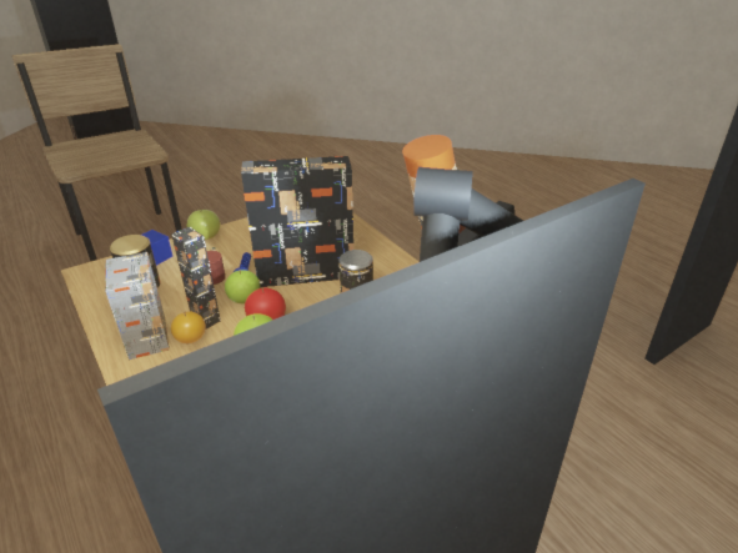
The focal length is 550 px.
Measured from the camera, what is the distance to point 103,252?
2.69 metres

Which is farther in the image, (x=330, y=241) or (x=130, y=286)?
(x=330, y=241)

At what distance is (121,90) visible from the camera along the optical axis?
2.62 meters

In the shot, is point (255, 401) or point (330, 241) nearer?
point (255, 401)

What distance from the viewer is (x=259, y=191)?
1073mm

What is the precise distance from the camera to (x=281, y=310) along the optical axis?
3.508 ft

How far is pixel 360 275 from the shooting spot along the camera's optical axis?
1.06m

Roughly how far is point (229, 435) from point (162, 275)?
0.81 meters

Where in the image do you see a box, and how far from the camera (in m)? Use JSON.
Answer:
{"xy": [196, 275], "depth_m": 1.021}

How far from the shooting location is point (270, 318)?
1.01 m

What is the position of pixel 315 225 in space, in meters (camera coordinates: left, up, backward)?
(0.109, 0.105, -1.134)

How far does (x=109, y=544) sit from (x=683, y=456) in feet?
5.54

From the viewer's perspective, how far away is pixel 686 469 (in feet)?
5.42

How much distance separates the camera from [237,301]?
1.13m

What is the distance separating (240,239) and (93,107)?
1.69m

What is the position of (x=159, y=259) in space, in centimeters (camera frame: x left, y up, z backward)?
(46.9, 4.1, -127.2)

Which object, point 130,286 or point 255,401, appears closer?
point 255,401

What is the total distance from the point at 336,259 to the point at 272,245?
13.7 cm
